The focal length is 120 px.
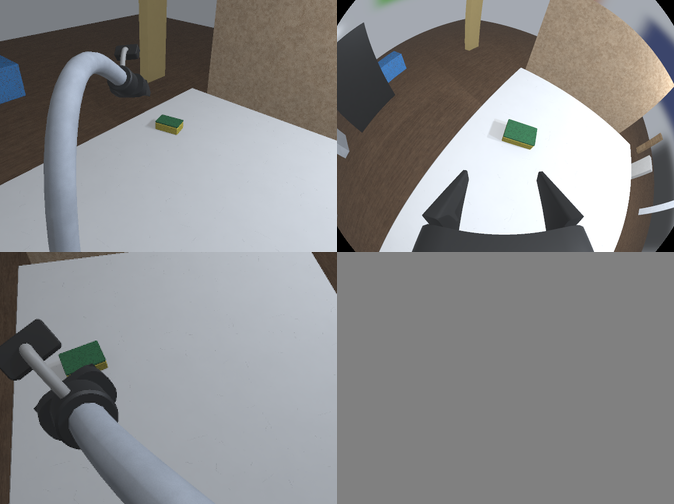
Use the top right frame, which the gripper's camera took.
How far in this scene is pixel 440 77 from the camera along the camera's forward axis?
1600mm

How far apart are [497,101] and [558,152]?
0.870ft

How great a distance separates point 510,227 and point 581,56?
761 millimetres

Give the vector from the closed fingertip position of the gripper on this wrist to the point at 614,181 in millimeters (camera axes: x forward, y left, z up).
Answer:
(221, -465, -184)

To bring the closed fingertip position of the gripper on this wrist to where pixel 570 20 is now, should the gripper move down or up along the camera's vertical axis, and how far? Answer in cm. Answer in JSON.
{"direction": "up", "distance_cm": 55.0}

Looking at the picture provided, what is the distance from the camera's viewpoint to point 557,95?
0.503 m

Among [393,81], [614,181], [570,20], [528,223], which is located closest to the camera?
[528,223]

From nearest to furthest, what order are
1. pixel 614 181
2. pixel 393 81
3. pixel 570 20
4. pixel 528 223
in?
pixel 528 223 → pixel 614 181 → pixel 570 20 → pixel 393 81

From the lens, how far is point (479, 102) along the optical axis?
1476 mm

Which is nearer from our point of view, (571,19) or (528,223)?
(528,223)

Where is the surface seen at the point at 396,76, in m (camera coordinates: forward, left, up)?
(1.484, 2.023, 0.912)

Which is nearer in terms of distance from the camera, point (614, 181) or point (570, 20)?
point (614, 181)

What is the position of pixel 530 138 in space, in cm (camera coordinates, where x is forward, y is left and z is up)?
(32.7, -6.7, -3.5)

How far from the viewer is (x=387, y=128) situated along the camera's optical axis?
1.041 metres

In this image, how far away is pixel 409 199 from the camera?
0.209 meters

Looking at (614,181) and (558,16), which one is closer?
(614,181)

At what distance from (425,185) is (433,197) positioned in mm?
36

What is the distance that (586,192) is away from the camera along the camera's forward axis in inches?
11.85

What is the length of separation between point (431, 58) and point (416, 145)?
184.3 centimetres

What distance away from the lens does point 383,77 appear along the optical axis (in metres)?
0.960

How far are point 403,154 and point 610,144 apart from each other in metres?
1.707

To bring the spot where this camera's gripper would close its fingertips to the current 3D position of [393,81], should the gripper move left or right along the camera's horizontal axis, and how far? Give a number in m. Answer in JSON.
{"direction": "left", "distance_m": 2.004}

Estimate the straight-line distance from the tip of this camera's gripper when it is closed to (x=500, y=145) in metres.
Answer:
0.227

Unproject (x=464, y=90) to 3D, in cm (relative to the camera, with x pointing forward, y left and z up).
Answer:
(154.2, 55.2, 48.8)

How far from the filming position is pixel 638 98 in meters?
0.388

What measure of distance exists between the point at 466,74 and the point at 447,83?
0.340m

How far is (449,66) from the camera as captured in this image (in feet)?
5.824
